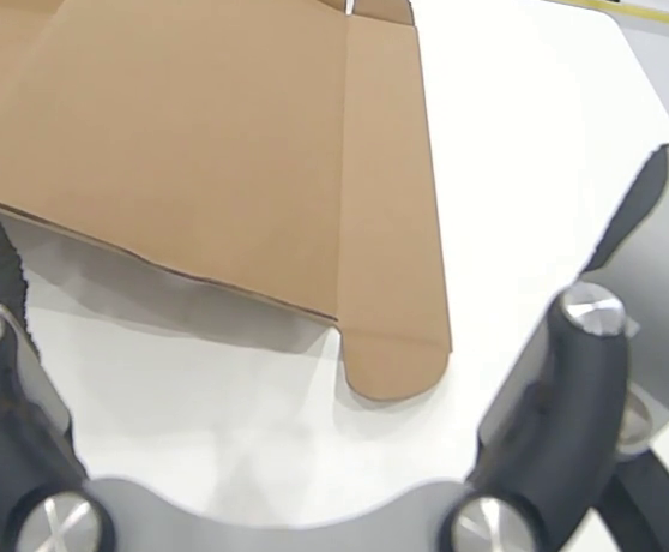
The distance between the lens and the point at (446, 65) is 476 mm.
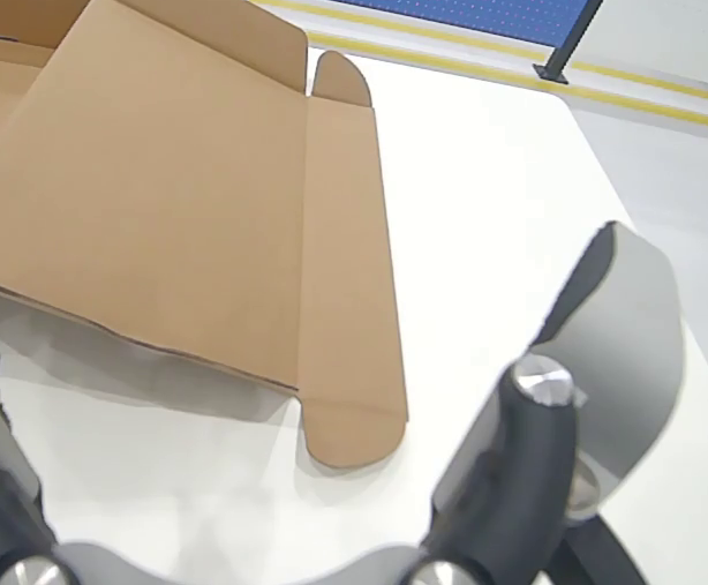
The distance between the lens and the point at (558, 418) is 83 mm.
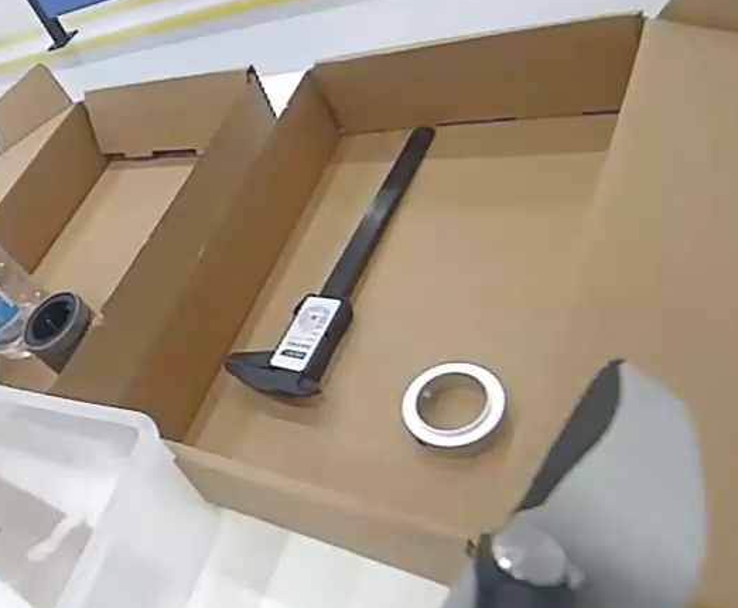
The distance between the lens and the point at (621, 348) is 313 mm.
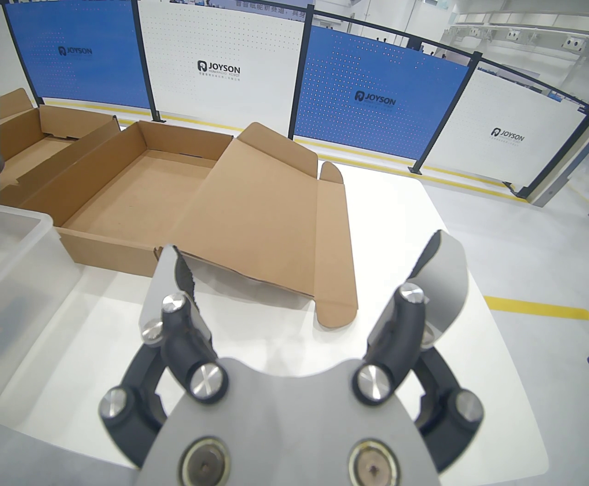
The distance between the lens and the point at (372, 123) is 2194 mm.
